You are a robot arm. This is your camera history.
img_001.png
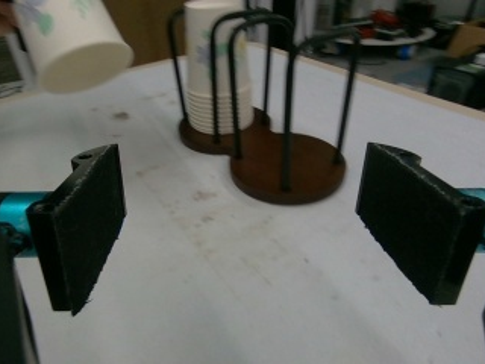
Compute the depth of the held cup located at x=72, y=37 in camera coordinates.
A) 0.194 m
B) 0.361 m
A) 0.194 m

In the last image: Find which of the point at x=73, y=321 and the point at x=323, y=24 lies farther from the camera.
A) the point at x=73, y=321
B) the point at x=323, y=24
B) the point at x=323, y=24

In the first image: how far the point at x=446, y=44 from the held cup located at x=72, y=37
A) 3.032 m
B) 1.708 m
A) 3.032 m

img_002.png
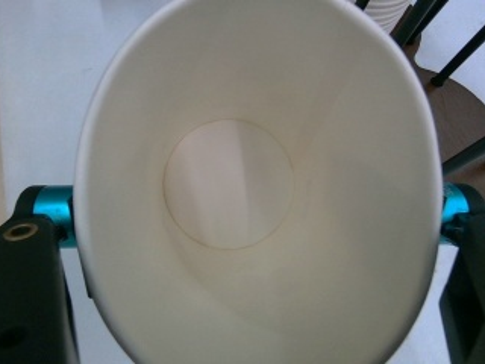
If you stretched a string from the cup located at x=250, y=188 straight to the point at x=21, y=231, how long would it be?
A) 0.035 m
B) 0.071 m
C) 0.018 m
B) 0.071 m

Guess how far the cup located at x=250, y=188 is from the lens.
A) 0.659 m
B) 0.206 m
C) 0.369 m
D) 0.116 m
D) 0.116 m

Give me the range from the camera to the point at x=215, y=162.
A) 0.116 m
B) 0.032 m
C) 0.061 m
A) 0.116 m

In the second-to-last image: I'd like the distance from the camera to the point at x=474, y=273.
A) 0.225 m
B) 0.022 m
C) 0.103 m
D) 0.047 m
A) 0.225 m

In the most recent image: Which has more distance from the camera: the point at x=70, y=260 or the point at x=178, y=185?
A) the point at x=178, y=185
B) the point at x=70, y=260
B) the point at x=70, y=260

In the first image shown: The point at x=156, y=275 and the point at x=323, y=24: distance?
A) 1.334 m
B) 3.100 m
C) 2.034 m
B) 3.100 m

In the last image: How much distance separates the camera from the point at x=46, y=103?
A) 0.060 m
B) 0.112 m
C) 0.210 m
C) 0.210 m

